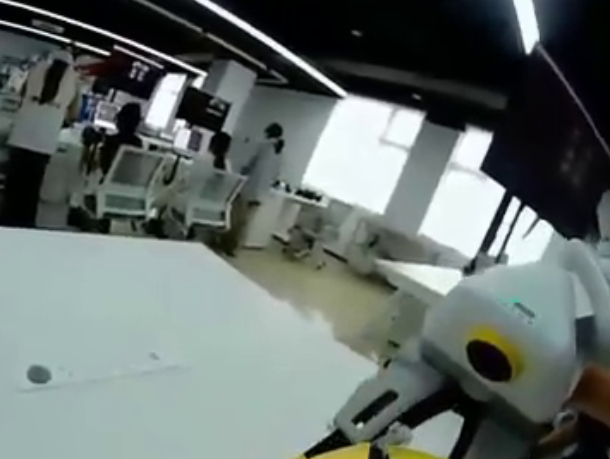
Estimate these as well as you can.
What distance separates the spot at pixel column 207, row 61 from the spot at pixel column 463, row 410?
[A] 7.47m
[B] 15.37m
[A]
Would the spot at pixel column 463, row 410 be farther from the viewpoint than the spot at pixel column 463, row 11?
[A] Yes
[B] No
[B]
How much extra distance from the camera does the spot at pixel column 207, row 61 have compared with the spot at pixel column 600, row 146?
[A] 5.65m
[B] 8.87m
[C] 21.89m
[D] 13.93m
[A]
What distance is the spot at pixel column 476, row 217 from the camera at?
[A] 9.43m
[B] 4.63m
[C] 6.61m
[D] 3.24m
[B]
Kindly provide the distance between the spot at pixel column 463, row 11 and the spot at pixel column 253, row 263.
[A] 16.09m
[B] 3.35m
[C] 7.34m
[B]
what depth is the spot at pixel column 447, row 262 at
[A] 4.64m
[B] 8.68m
[A]
